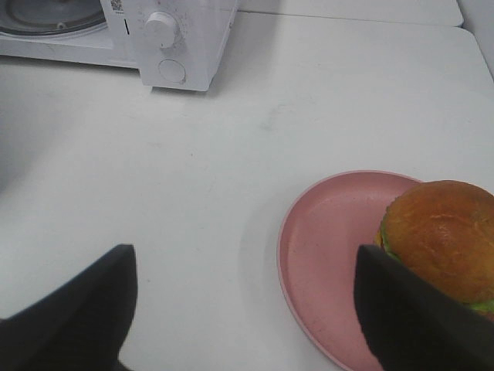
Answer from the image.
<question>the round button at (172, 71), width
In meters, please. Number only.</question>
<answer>0.033</answer>
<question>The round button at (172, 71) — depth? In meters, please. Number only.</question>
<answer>0.504</answer>
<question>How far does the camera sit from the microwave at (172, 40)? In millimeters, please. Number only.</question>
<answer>452</answer>
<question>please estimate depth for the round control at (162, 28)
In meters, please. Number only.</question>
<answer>0.440</answer>
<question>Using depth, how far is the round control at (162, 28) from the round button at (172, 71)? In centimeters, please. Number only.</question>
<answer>7.1</answer>
